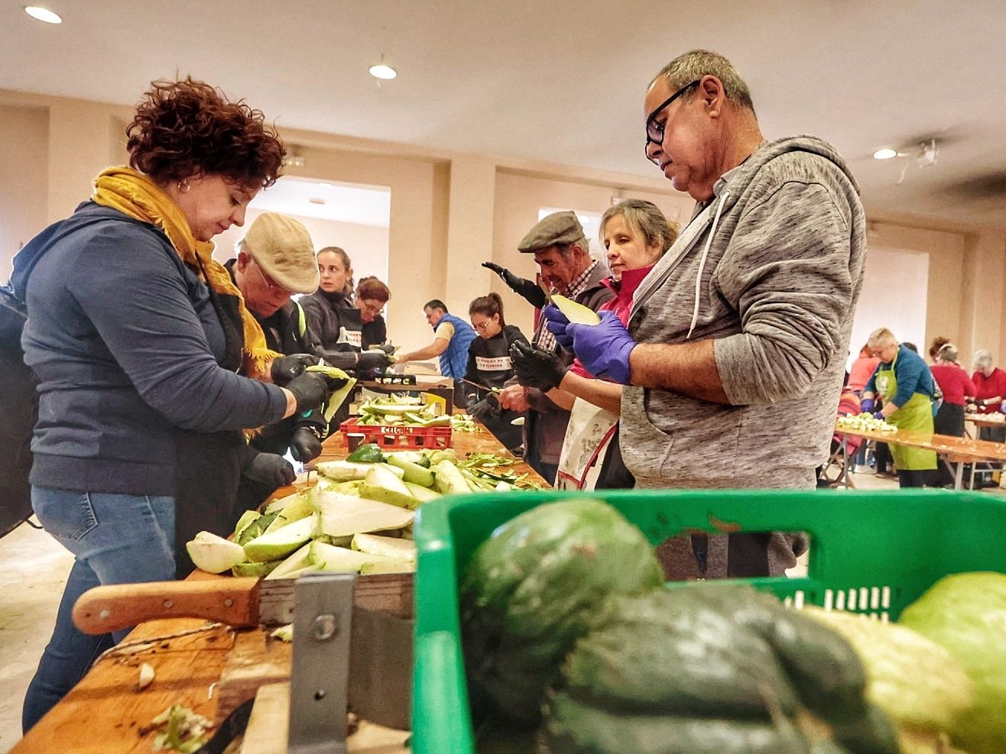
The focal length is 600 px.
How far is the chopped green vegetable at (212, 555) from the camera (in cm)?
109.7
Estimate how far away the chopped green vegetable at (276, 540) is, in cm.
113.3
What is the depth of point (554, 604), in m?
0.390
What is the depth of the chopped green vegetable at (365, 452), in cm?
172.7
